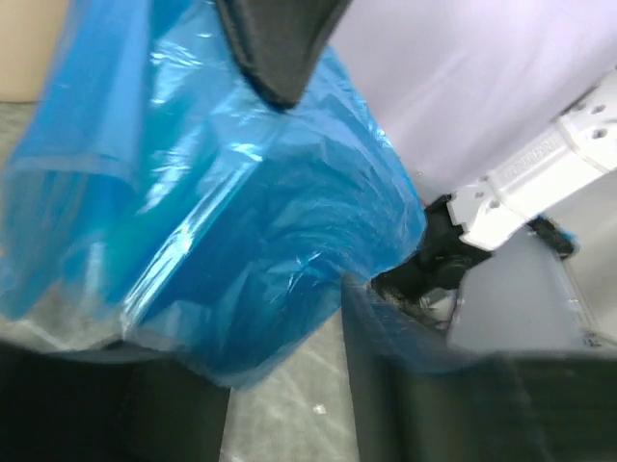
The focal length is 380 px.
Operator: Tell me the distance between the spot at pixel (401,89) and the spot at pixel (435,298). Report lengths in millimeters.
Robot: about 339 mm
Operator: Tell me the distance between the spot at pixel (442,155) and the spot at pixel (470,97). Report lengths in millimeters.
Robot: about 123 mm
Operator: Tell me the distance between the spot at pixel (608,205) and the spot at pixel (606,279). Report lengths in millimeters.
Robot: about 300 mm
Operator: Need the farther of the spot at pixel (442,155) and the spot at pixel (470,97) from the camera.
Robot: the spot at pixel (442,155)
